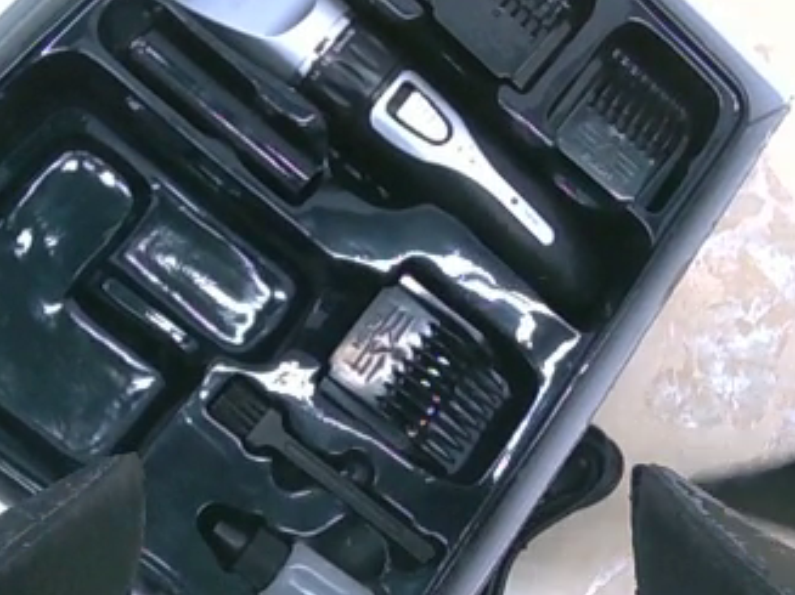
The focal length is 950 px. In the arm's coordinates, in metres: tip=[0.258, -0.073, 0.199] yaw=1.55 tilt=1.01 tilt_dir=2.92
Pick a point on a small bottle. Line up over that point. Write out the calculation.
Small bottle: pixel (300, 586)
Spot straight below the gripper: (261, 466)
Error right in the image ≈ 0.012 m
Error up in the image ≈ -0.035 m
Image right, in the arm's axes = (cos(yaw), sin(yaw)) = (cos(1.55), sin(1.55)) = (0.021, 1.000)
Image up, in the arm's axes = (-sin(yaw), cos(yaw)) = (-1.000, 0.021)
Move = error right × image right + error up × image up = 0.012 × (0.021, 1.000) + (-0.035) × (-1.000, 0.021) = (0.035, 0.011) m
Target = tip + move = (0.258, -0.073) + (0.035, 0.011) = (0.293, -0.062) m
Distance to move = √(0.035² + 0.011²) = 0.037 m
Lined up before moving (within 0.02 m)? 0.037 ≥ 0.02, so no
